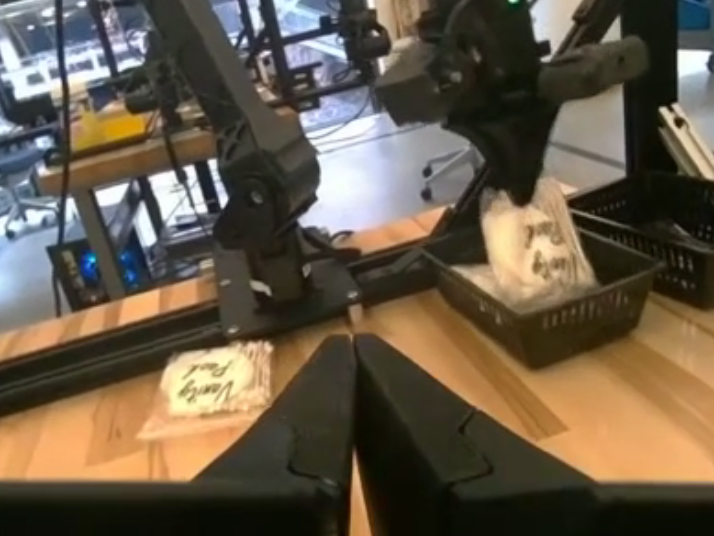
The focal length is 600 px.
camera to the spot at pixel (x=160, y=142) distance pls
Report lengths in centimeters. 168.6
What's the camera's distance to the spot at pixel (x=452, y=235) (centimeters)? 53.9
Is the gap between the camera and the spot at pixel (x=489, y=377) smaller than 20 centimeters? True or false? False
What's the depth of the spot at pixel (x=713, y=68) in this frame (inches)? 156.0
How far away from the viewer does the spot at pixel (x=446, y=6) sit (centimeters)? 37.4
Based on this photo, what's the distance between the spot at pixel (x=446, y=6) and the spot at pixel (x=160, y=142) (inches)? 57.9
